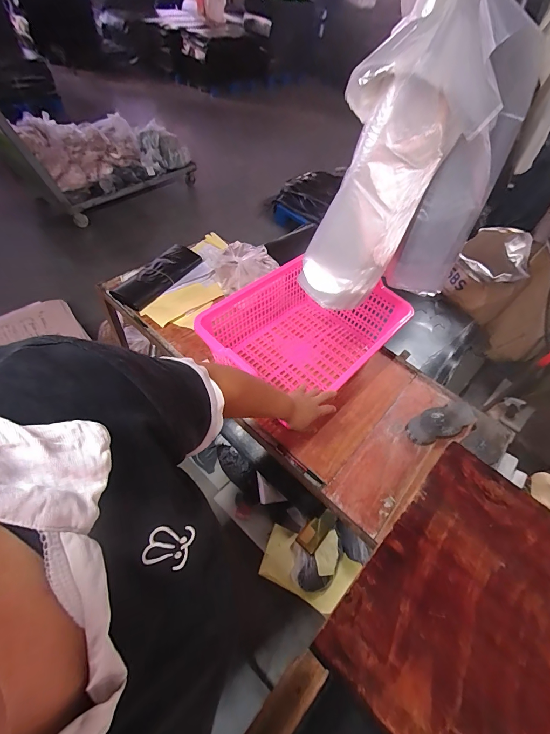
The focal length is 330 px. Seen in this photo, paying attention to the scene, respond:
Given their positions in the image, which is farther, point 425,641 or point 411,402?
point 411,402

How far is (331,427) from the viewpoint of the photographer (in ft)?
2.787

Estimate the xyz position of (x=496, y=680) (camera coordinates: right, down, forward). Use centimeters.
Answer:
(27.5, 38.8, 40.7)

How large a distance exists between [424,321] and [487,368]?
23.61 inches

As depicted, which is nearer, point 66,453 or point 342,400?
point 66,453

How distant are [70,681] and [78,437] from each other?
0.419 feet

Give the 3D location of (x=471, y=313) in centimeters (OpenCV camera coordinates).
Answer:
(112.9, -30.9, 189.5)

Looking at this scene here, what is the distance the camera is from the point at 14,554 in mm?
160

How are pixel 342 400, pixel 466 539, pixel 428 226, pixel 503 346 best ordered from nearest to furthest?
pixel 466 539
pixel 428 226
pixel 342 400
pixel 503 346

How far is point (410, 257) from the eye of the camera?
2.134ft

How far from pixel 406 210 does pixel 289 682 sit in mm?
686

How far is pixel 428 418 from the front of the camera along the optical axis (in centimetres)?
87.1

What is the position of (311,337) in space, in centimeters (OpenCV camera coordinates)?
(11.4, -9.4, 103.2)

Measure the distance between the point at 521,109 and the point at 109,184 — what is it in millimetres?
2566

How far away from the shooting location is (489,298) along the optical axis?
178.5 cm

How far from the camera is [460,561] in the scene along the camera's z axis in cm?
49.7

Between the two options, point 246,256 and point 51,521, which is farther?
point 246,256

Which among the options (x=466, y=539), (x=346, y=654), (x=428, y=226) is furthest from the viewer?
(x=428, y=226)

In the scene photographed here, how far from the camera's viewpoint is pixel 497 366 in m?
1.925

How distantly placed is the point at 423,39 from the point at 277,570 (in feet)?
4.219

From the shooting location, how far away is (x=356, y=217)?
1.822ft

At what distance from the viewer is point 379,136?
1.599 feet

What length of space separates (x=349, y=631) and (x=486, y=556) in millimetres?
246
